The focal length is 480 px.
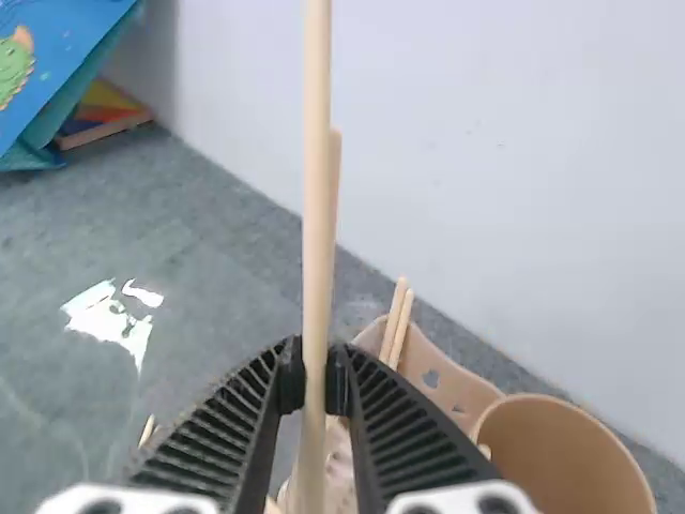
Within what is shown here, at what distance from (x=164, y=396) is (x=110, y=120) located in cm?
34.3

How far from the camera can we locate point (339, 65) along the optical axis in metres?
0.416

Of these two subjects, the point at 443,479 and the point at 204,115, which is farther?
the point at 204,115

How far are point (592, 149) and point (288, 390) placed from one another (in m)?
0.314

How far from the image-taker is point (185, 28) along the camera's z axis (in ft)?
1.599

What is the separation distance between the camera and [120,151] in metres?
0.542

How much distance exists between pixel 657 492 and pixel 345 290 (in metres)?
0.313

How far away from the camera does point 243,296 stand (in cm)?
44.5

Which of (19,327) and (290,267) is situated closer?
(19,327)

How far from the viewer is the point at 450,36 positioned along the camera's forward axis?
1.159ft

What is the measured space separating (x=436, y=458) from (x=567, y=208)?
1.101 ft

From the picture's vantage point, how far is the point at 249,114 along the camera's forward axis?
19.73 inches

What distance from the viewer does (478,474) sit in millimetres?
82

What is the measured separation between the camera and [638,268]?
1.206ft

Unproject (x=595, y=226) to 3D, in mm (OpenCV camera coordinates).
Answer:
(196, -19, 369)

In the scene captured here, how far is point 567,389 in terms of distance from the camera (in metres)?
0.457

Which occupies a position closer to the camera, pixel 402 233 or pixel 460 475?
pixel 460 475

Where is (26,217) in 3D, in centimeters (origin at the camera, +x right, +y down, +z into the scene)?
(-28.9, -3.1, 45.5)

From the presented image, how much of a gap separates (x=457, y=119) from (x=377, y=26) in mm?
95

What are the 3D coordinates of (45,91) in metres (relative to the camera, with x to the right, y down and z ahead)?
(-0.269, -0.148, 0.451)

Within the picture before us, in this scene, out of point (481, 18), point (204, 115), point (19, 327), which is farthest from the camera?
point (204, 115)

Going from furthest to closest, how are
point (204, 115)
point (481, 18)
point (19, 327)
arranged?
point (204, 115)
point (19, 327)
point (481, 18)

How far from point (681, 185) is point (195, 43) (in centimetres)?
43.9
